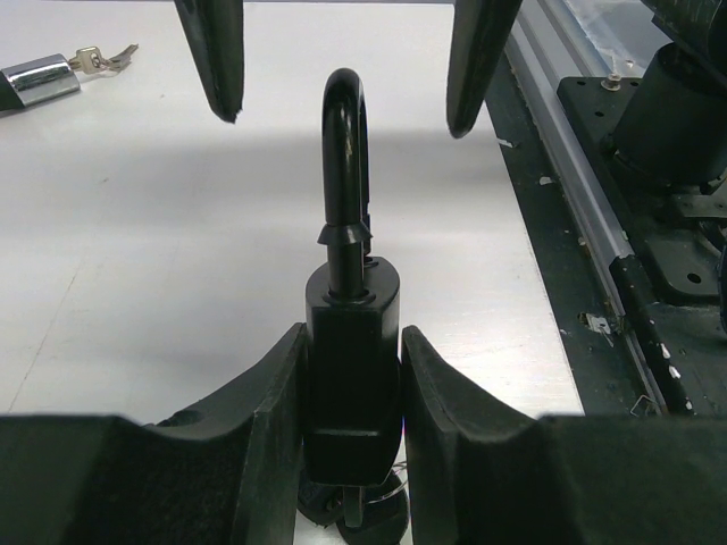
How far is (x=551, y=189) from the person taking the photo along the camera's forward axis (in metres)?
0.292

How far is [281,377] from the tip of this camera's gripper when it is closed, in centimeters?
5.3

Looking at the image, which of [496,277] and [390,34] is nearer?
[496,277]

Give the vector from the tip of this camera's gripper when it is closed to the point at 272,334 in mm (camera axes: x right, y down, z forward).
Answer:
(-40, 7, 54)

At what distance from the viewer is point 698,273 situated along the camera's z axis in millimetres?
216

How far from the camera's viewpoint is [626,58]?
359 millimetres

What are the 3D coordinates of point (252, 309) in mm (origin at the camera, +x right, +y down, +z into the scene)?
(-54, 15, 212)

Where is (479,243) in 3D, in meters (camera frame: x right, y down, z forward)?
(0.062, -0.019, 0.239)

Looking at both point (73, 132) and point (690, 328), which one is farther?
point (73, 132)

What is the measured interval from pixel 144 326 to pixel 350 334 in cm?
14.2

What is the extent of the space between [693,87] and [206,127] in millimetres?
283

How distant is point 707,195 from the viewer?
24.4 centimetres

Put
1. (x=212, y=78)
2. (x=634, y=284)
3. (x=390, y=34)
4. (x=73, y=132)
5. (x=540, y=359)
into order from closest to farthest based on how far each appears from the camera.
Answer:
(x=212, y=78), (x=540, y=359), (x=634, y=284), (x=73, y=132), (x=390, y=34)

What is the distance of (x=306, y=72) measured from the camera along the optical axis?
1.137 feet

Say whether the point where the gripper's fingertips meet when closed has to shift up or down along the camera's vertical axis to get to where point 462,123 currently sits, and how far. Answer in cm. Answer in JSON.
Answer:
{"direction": "up", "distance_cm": 5.7}

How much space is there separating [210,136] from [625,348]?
10.94 inches

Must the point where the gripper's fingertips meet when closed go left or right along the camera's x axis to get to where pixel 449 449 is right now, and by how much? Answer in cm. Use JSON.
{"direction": "right", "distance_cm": 1.7}

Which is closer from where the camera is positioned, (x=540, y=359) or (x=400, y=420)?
(x=400, y=420)

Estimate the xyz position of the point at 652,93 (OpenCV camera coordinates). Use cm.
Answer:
(15.1, -9.8, 23.0)

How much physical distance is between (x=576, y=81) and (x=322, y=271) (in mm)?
299

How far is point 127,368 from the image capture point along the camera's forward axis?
0.630 feet

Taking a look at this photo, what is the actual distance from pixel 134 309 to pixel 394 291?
0.154 metres

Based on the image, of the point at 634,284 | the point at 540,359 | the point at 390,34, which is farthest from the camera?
the point at 390,34

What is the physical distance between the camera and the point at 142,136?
0.294m

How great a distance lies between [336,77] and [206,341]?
0.139m

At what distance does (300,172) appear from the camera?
10.76 inches

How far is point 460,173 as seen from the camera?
27.5 centimetres
